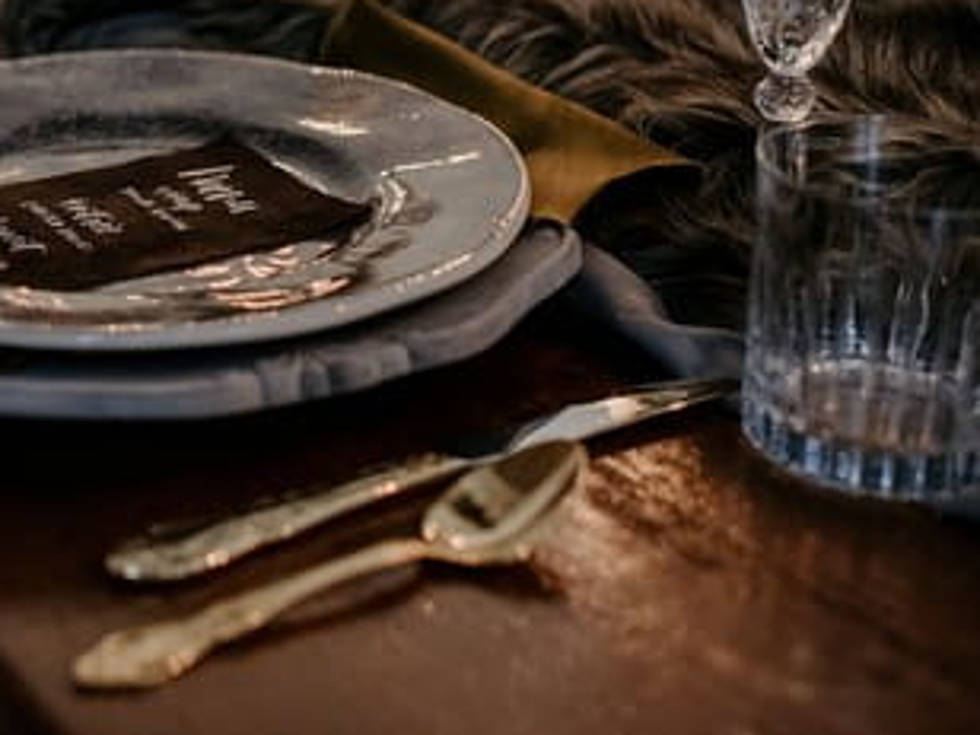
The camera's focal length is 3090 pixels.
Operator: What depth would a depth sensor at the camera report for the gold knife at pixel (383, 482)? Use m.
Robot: 0.910 m
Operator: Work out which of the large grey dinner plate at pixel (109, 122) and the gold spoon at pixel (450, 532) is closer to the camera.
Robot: the gold spoon
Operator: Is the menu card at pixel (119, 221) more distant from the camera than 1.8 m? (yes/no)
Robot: no
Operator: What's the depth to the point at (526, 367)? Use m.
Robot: 1.005 m
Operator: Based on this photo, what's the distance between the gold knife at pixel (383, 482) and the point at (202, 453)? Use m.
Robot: 0.066 m
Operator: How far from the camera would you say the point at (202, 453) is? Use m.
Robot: 0.951 m
